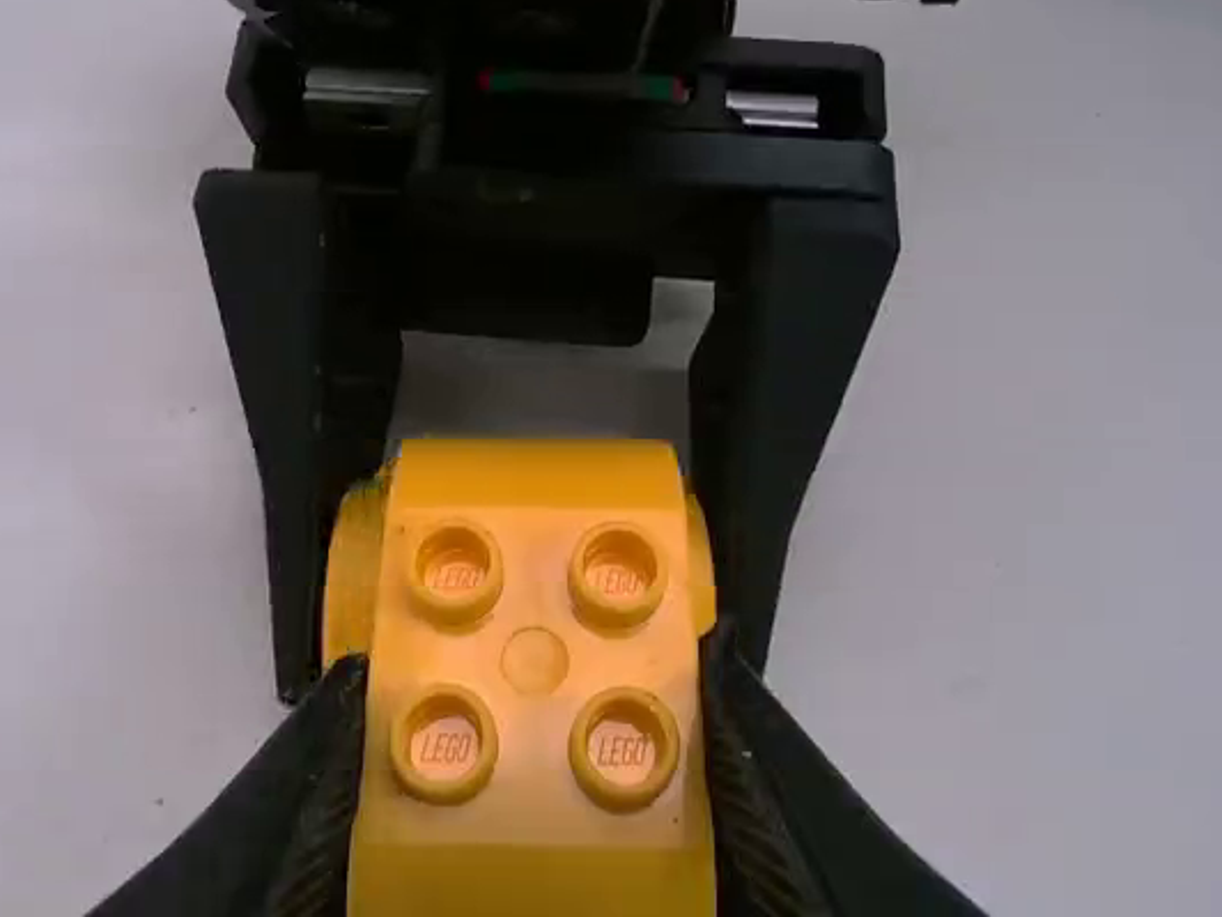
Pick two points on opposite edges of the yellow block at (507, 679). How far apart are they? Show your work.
True size ≈ 3.2 cm
Opposite edges: (370, 679), (697, 679)
Size in the image = 697 - 370 = 327 px
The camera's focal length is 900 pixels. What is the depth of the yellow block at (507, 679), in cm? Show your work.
Distance = focal length × true size / size in the image = 900 × 3.2 / 327 = 8.8 cm
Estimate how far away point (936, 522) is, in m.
0.173
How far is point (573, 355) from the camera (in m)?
0.199
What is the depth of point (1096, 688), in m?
0.152
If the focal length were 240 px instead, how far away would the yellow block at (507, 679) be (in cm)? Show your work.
Distance = focal length × true size / size in the image = 240 × 3.2 / 327 = 2.3 cm
